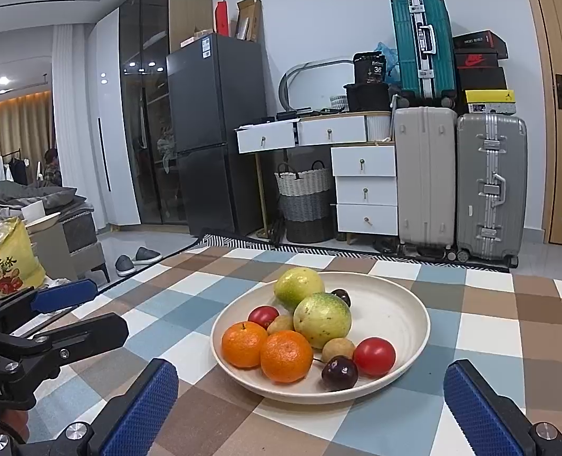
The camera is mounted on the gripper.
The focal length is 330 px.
closer one? the surface at (485, 305) / the surface at (322, 82)
Reply in plain English.
In the depth comparison of the surface at (485, 305) and the surface at (322, 82), the closer one is the surface at (485, 305).
Find the distance between the surface at (552, 372) and the camera. Answer in m. Reply in plain English.
In camera coordinates, the surface at (552, 372) has a depth of 0.19 m.
Estimate how far from the lens the surface at (532, 157) is. Answer in m. Reply in plain English.
The surface at (532, 157) appears at a camera distance of 1.63 m.
I'd like to know the distance between the surface at (552, 372) and the surface at (322, 82). Answer in m. Reply in plain English.
The distance from the surface at (552, 372) to the surface at (322, 82) is 2.42 m.
